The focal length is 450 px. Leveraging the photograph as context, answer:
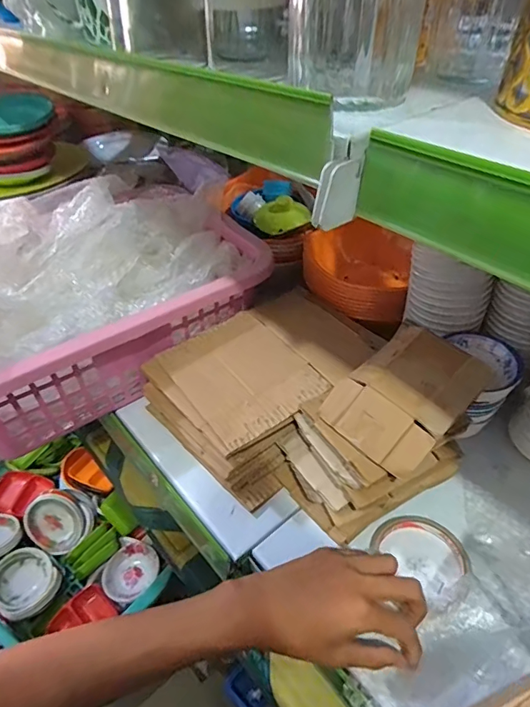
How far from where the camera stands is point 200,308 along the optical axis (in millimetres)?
528

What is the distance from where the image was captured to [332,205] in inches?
9.58

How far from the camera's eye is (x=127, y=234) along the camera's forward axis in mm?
568

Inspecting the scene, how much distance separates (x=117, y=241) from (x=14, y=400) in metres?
0.226

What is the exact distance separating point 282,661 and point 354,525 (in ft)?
0.644

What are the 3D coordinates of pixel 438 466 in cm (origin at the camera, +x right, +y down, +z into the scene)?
(16.8, 11.0, 44.2)

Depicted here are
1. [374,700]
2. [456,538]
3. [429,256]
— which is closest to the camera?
[374,700]

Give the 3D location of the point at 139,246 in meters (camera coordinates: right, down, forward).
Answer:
(-0.161, -0.138, 0.583)

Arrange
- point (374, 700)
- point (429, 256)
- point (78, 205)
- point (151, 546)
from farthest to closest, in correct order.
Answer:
point (151, 546)
point (78, 205)
point (429, 256)
point (374, 700)

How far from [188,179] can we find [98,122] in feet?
1.383

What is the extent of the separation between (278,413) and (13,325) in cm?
30.6

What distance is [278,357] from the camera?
1.636ft

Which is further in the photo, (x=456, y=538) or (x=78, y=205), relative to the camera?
(x=78, y=205)

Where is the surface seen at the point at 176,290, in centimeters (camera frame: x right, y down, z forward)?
(-10.1, -7.3, 52.2)

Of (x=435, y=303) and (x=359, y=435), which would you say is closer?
(x=359, y=435)

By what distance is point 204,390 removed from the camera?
469 mm

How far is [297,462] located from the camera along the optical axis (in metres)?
0.456

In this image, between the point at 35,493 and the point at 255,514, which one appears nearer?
the point at 255,514

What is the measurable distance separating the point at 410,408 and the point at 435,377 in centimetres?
4.3

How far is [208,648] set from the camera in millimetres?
337

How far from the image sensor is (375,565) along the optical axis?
1.188 ft

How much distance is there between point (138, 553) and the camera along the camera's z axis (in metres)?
0.752

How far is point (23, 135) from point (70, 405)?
54.0 centimetres
